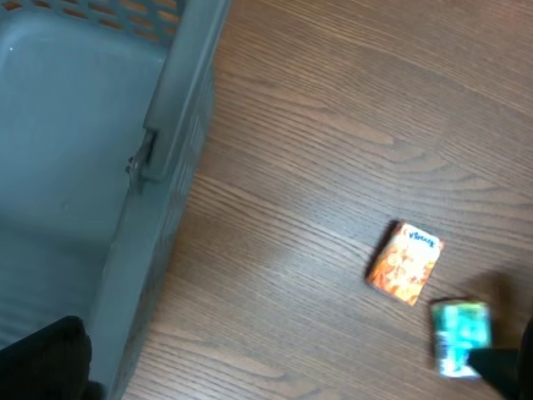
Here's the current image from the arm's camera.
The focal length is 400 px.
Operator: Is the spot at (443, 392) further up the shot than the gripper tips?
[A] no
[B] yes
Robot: [A]
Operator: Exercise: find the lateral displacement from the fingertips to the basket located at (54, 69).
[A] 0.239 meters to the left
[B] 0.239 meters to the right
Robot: [A]
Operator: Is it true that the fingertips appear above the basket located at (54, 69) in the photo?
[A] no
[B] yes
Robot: [A]
